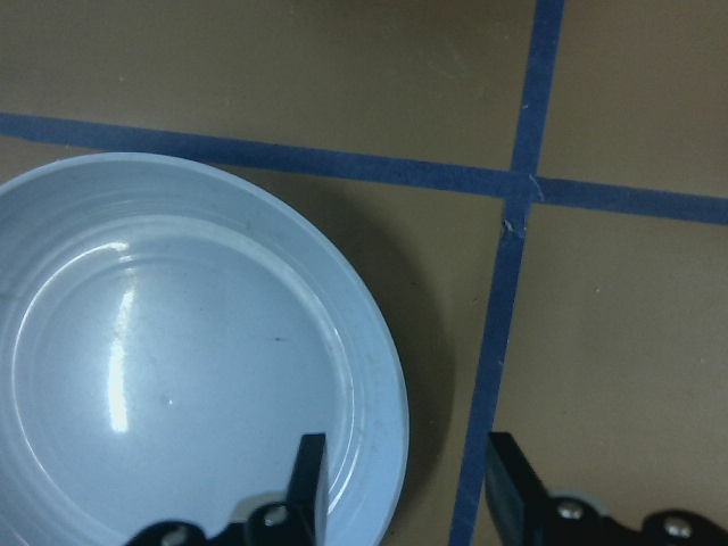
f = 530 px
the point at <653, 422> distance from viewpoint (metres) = 0.207
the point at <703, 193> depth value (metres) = 0.192
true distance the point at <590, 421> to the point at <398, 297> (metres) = 0.091
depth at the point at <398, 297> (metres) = 0.207
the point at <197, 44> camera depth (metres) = 0.197
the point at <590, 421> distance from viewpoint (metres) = 0.209
